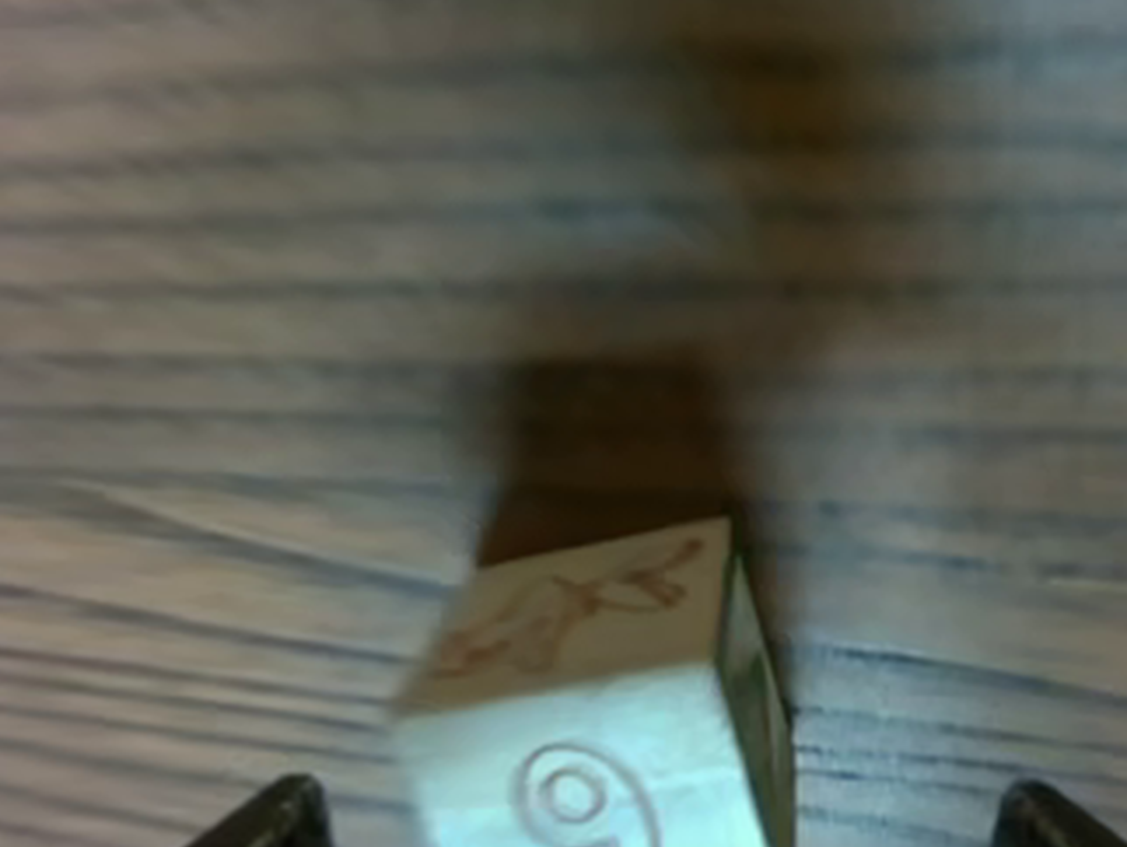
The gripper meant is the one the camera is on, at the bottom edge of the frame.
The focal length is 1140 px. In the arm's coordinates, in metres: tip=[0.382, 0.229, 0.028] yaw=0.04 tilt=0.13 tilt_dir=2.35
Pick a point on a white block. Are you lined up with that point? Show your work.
White block: pixel (589, 726)
Where the gripper would land: (657, 809)
Gap right in the picture ≈ -0.006 m
Gap up in the picture ≈ 0.008 m
Picture right, in the arm's axes = (cos(yaw), sin(yaw)) = (cos(0.04), sin(0.04)) = (0.999, 0.040)
Picture up, in the arm's axes = (-sin(yaw), cos(yaw)) = (-0.040, 0.999)
Move = gap right × picture right + gap up × picture up = -0.006 × (0.999, 0.040) + 0.008 × (-0.040, 0.999) = (-0.006, 0.008) m
New position = tip + move = (0.382, 0.229) + (-0.006, 0.008) = (0.376, 0.237) m
Distance to move = √((-0.006)² + 0.008²) = 0.010 m
Lined up (within 0.02 m)? 0.010 < 0.02, so yes
